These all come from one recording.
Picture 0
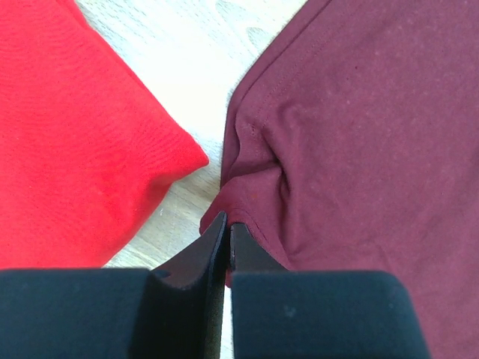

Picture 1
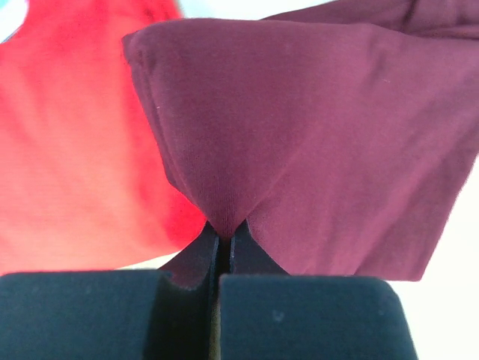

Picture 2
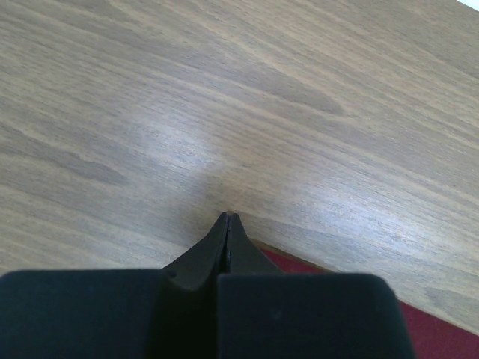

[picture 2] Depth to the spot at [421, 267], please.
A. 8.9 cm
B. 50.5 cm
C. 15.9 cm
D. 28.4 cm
C

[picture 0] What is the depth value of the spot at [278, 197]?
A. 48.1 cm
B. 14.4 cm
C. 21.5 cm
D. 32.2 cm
C

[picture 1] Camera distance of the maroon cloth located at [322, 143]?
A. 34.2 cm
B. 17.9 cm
B

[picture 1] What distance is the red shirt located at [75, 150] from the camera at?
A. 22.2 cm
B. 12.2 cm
A

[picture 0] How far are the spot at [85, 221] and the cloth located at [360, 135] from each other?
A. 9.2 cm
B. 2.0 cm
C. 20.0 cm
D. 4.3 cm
C

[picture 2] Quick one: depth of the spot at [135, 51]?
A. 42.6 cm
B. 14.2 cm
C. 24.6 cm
B

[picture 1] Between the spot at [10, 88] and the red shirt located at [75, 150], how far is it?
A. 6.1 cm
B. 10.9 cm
A

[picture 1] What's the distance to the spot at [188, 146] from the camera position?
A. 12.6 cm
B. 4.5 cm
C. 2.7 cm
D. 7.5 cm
A

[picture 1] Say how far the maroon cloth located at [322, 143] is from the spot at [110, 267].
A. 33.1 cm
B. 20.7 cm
B

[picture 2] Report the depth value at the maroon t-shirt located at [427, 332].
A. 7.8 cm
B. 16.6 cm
B

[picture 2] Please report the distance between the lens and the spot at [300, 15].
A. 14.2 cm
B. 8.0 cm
A

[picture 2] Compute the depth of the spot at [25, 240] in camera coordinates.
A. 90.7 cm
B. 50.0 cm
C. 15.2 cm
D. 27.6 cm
C

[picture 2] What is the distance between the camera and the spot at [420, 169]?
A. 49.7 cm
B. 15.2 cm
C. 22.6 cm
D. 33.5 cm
B

